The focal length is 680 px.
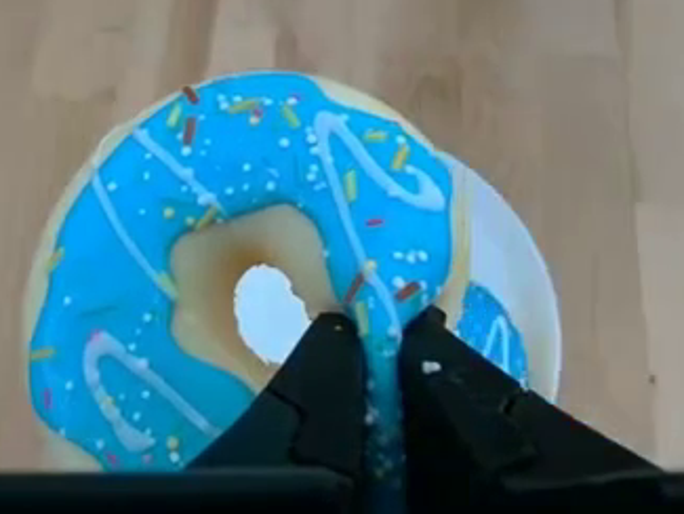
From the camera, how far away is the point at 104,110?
0.341 m

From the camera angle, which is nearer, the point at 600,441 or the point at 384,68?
the point at 600,441

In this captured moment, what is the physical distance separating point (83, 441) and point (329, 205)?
50mm

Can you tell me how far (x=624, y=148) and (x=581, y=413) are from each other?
144mm

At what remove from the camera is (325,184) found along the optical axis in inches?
4.04

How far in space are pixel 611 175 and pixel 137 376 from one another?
32.2 cm

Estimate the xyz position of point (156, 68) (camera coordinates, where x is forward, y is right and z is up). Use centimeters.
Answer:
(35.2, -9.8, 10.0)

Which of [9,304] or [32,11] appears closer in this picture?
[9,304]

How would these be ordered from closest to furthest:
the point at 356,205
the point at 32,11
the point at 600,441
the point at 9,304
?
the point at 600,441 → the point at 356,205 → the point at 9,304 → the point at 32,11

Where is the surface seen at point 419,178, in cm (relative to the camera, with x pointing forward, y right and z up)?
(10.3, 1.1, 1.2)

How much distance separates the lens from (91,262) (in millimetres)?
105

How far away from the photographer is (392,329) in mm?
95

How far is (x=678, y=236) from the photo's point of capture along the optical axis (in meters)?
0.362

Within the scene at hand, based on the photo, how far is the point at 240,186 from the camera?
0.105 metres

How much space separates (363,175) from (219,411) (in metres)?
0.041

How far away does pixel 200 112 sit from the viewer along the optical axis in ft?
0.355

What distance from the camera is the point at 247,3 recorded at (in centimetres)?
37.0

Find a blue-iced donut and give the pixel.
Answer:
(238, 300)
